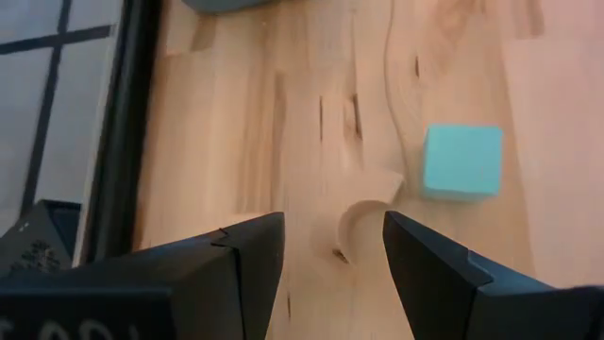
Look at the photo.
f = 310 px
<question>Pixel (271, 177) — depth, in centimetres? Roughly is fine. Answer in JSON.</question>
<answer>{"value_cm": 18}</answer>
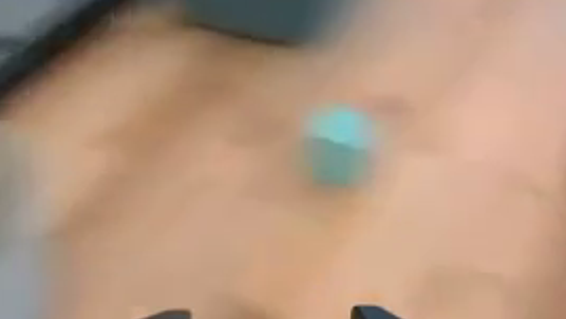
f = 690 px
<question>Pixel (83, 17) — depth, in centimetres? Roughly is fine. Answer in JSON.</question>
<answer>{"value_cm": 47}</answer>
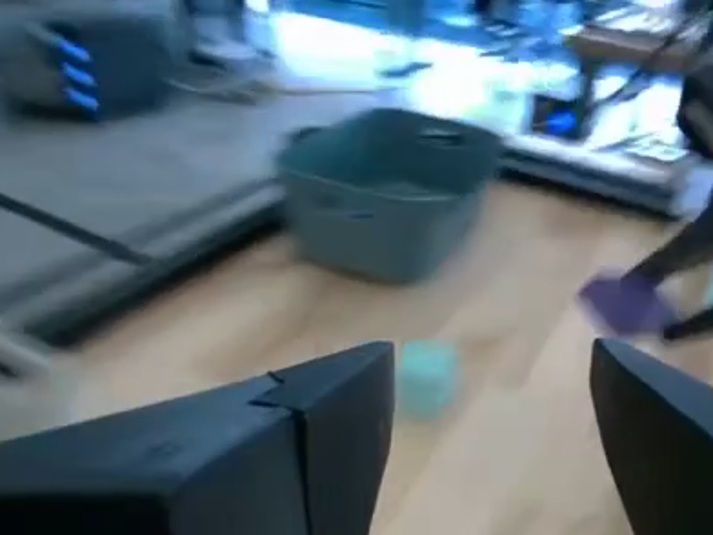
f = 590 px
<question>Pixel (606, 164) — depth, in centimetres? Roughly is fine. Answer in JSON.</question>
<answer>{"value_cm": 71}</answer>
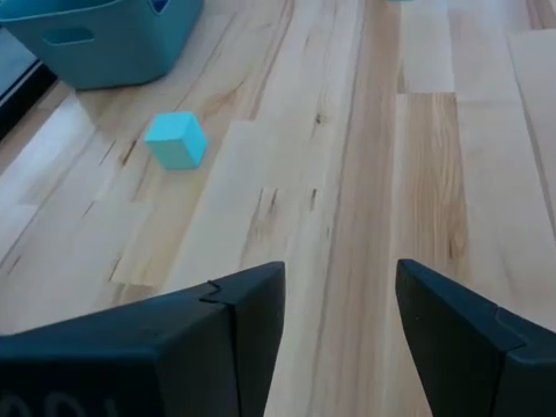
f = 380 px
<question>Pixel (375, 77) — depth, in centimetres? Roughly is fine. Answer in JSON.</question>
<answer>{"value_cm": 31}</answer>
